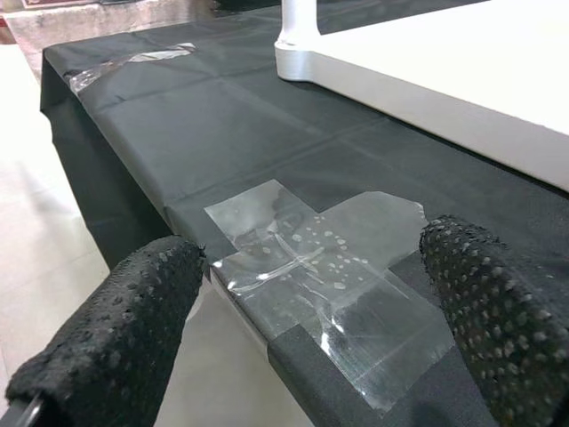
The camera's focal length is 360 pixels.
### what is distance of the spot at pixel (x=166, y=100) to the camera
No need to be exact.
About 33 cm.

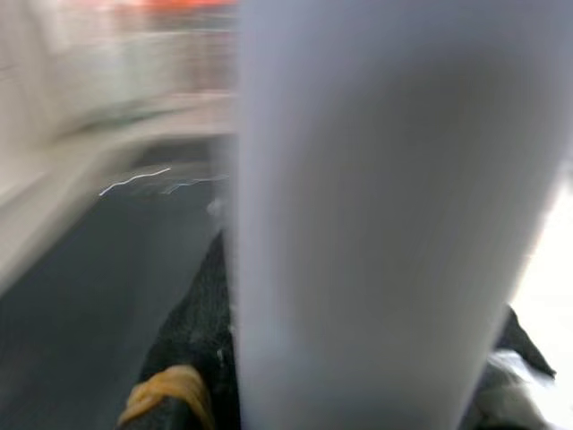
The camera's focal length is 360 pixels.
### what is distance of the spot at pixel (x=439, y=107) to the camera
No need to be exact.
About 5 cm.

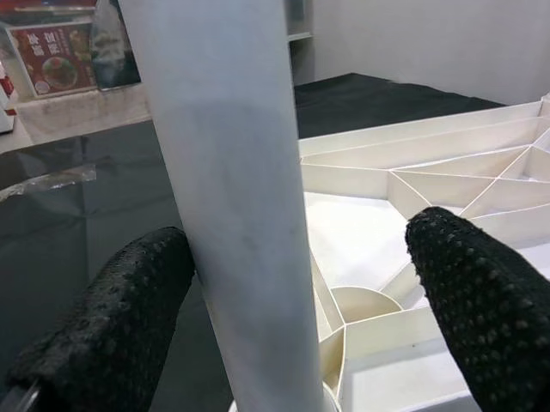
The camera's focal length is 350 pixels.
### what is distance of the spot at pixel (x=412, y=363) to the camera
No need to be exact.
About 19 cm.

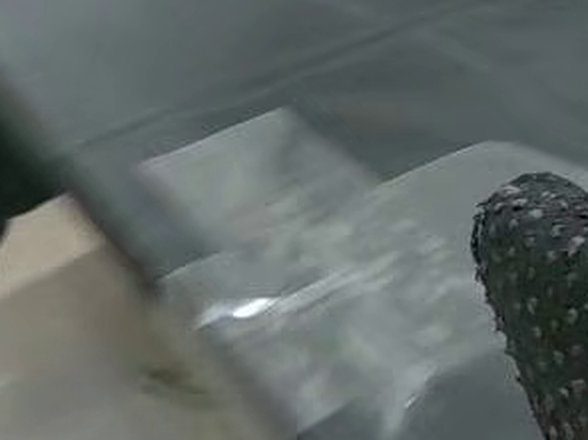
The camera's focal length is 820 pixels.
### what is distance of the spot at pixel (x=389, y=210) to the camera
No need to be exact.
About 20 cm.

